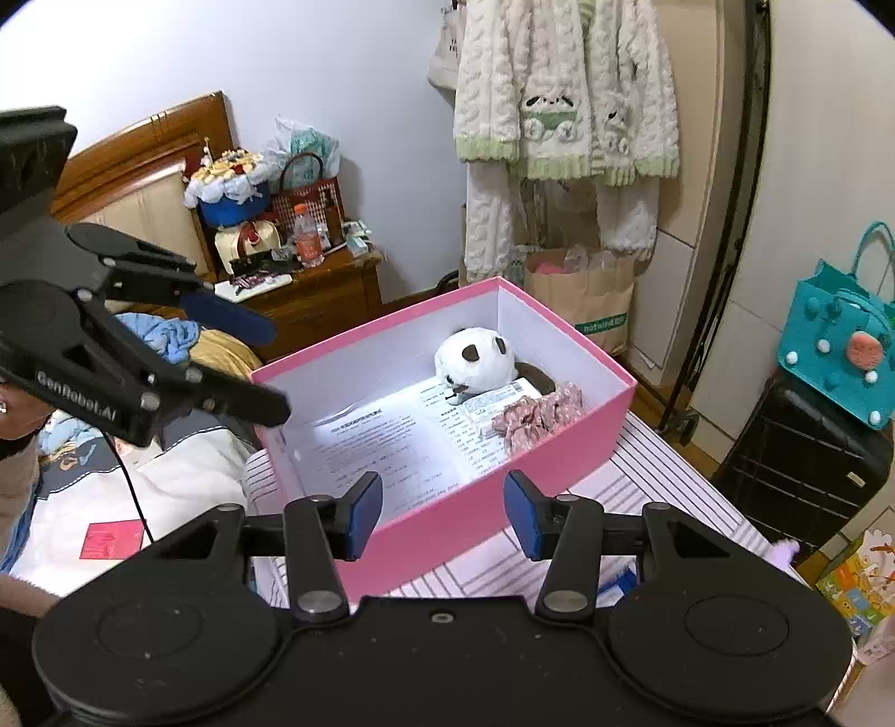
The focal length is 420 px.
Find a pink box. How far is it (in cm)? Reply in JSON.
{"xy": [448, 520], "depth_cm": 27.6}
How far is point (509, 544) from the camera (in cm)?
33.4
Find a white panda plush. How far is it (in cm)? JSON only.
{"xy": [473, 358], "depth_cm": 40.0}
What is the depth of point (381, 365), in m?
0.42
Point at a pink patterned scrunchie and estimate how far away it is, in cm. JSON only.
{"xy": [537, 417], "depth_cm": 38.2}
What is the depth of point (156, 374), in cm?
12.1
